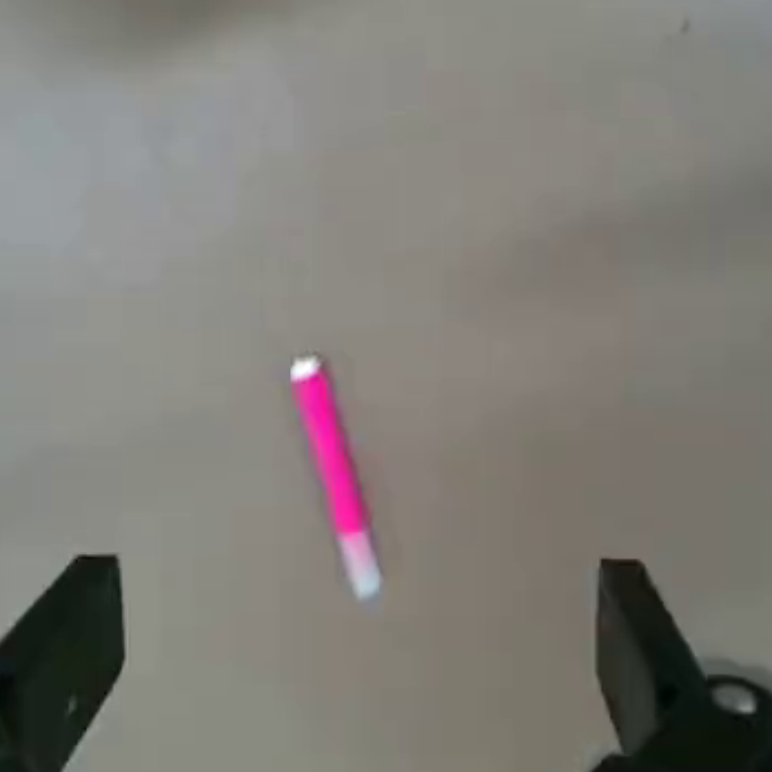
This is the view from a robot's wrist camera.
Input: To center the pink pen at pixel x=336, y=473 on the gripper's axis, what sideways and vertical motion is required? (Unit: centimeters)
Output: 3.5 centimeters left, 7.8 centimeters down
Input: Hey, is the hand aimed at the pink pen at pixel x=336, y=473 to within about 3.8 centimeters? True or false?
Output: False
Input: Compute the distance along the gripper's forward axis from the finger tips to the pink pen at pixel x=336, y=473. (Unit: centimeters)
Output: Approximately 28.4 centimeters
